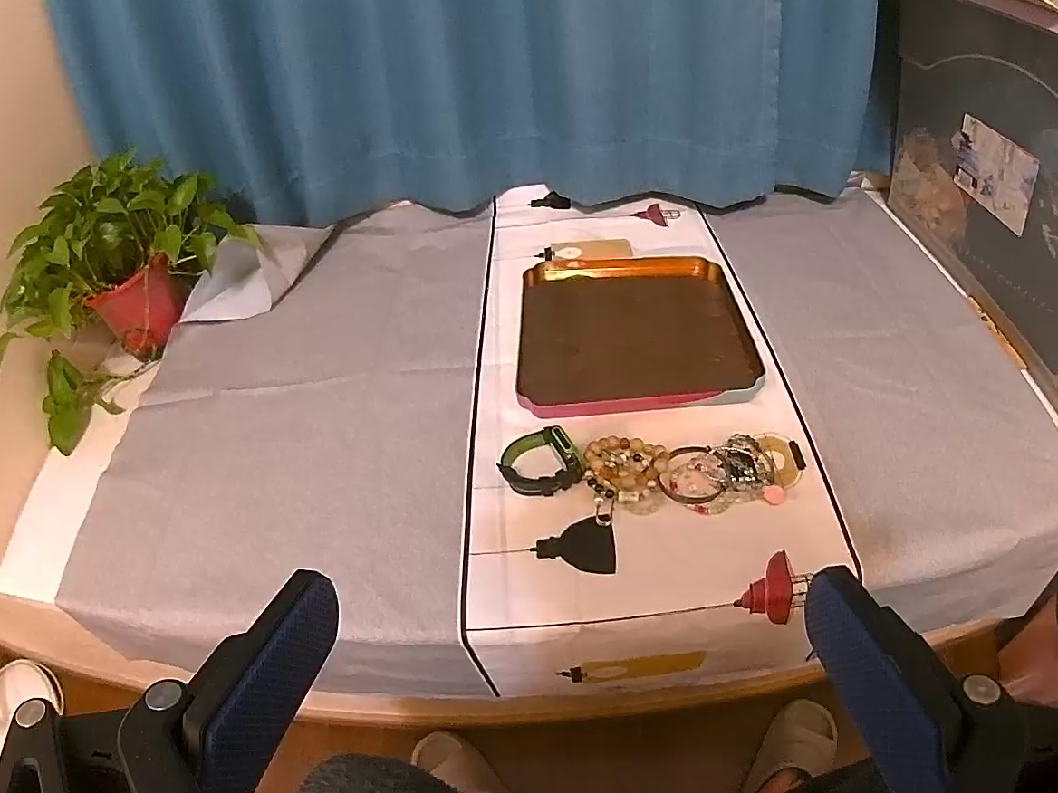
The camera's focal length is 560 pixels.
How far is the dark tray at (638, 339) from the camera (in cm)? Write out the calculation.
True span ≈ 26.0 cm
Opposite edges: (518, 341), (748, 328)
Span in the image = √((748 - 518)² + (341 - 328)²) = 230 px
Depth = focal length × true span / span in the image = 560 × 26.0 / 230 = 63.3 cm
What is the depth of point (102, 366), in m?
0.669
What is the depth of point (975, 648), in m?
0.763
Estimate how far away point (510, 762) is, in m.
0.741
